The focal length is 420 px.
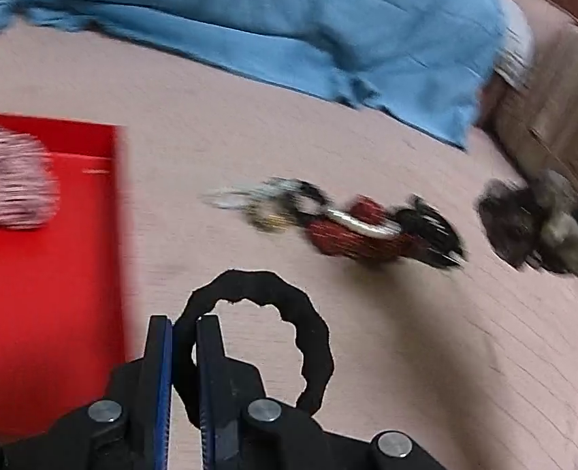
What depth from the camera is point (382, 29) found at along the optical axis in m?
0.582

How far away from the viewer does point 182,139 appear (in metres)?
0.371

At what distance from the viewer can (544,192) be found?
219mm

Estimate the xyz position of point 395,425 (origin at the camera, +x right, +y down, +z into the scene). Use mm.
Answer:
(79, 128, 260)

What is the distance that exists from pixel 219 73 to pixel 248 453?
500mm

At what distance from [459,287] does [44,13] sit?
1.984 feet

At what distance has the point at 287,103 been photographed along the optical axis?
0.509 meters

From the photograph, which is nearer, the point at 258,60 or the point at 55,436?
the point at 55,436

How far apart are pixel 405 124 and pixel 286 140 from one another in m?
0.277

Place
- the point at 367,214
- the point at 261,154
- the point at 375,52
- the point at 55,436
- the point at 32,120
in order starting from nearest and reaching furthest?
the point at 55,436 → the point at 32,120 → the point at 367,214 → the point at 261,154 → the point at 375,52

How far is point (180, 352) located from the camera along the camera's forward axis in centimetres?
11.3

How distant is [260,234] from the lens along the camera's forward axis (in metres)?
0.332

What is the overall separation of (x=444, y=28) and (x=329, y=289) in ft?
1.777

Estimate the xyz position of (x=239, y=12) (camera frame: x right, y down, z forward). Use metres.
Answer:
(-0.054, -0.303, 0.513)

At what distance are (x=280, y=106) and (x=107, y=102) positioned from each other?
21.2cm

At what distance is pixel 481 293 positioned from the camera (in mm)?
415

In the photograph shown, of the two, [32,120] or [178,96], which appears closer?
[32,120]

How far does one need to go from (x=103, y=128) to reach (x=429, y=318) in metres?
0.314

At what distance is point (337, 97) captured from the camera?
57.8 centimetres

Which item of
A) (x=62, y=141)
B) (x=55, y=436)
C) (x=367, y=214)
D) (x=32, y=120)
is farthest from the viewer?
(x=367, y=214)

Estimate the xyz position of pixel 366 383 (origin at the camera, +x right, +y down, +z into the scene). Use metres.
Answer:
(0.058, 0.101, 0.275)

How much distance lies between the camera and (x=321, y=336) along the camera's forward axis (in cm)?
13.2

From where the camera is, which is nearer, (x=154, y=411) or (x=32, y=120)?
(x=154, y=411)
